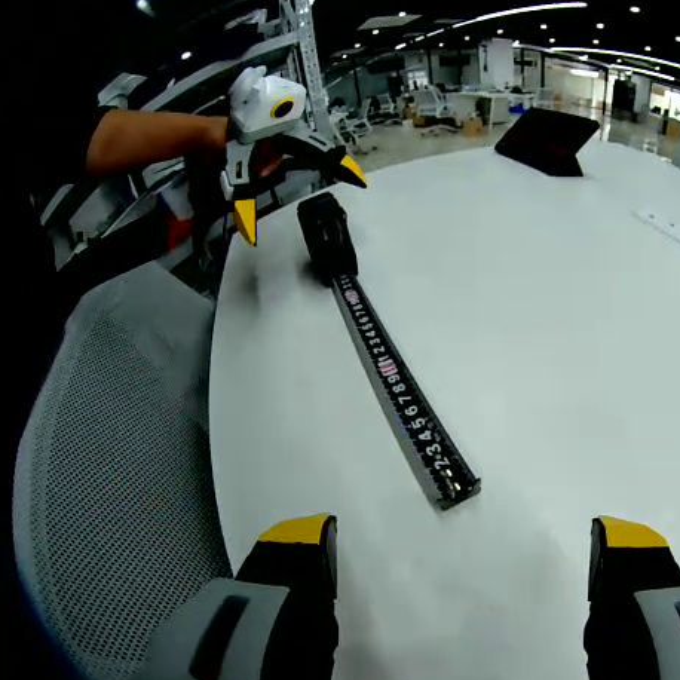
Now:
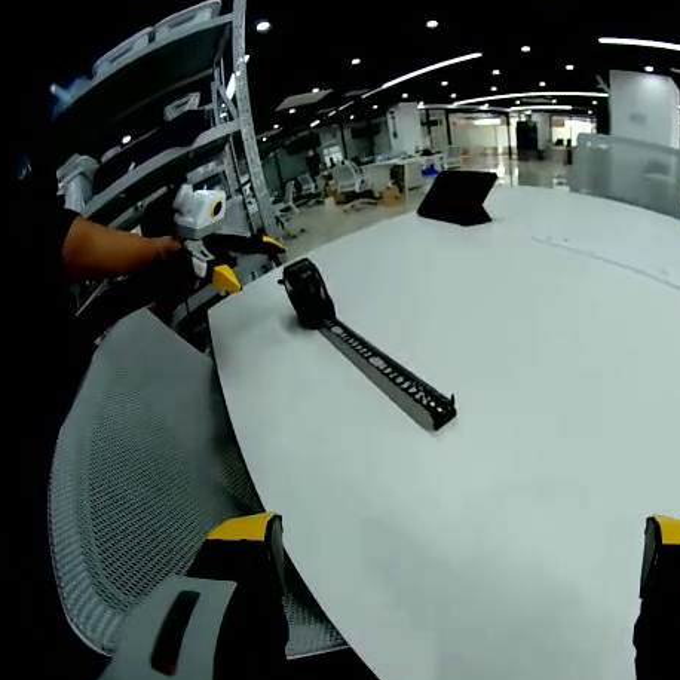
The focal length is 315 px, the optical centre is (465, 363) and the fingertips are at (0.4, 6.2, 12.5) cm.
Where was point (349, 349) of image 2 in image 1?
[357, 324]
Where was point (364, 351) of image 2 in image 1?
[368, 327]
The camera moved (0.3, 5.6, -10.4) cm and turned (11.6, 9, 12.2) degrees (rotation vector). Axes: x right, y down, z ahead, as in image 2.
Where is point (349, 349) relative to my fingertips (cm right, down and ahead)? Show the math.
Match in image 1: (357, 324)
Lens distortion: small
Corrected for the turn = (357, 324) rotated by (-11.6, -9, -12.2) degrees = (298, 418)
Parallax in y = 418 - 349 = 69 px
Pixels from centre = 418 - 363 = 55 px
Depth = (focal length * move down - pixels from centre * move ahead) / parallax = (315 * 5.6 - 55 * (-10.4)) / 69 = (1764 - (-572)) / 69 = 2336 / 69 = 33.9 cm
Right of the camera: about -13.0 cm
Down from the camera: about -1.6 cm
Offset = (right, down, depth) - fingertips = (-13.0, -1.6, 33.9) - (0.4, 6.2, 12.5) = (-13.4, -7.8, 21.4) cm
If I closed now, would that point be between the fingertips? no
